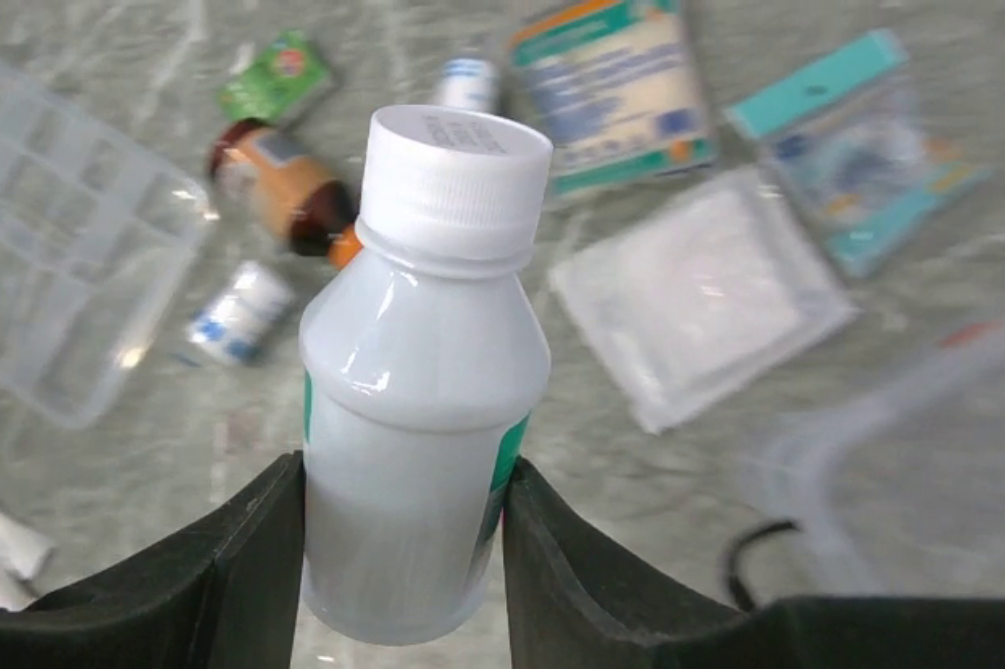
Could you check if the brown bottle at (265,170) is to the left or right of the small white bottle at (468,84) in this image?
left
Is the width of the brown bottle at (265,170) under 8 centimetres?
yep
